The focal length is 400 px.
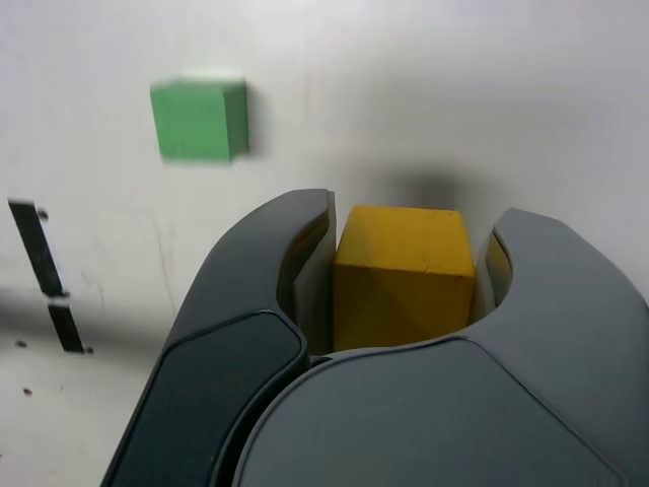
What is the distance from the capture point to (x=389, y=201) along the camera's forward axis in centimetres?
26.4

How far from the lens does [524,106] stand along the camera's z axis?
224 mm

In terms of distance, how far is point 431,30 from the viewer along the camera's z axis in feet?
0.693

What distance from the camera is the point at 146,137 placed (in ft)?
0.847

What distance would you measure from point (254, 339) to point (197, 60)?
8.33 inches

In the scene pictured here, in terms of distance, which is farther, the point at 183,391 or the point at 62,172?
the point at 62,172

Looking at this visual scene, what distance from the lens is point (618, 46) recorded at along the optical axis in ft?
0.674

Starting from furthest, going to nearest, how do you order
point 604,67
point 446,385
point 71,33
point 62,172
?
1. point 62,172
2. point 71,33
3. point 604,67
4. point 446,385

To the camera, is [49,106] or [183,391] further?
[49,106]

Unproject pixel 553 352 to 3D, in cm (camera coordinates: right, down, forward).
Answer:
(3.7, 1.7, 6.3)

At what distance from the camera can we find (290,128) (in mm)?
246

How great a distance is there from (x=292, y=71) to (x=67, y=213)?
0.200 meters

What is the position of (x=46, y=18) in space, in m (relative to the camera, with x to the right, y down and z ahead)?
(-0.160, -0.131, 0.228)

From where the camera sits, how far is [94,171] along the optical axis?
274 mm

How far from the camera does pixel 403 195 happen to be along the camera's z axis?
0.260 metres

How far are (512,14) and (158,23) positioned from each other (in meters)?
0.193

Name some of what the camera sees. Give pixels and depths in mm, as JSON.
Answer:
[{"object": "yellow cube", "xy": [406, 276], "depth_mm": 110}, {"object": "green cube", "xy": [201, 119], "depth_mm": 209}]

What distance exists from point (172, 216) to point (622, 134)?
291 millimetres
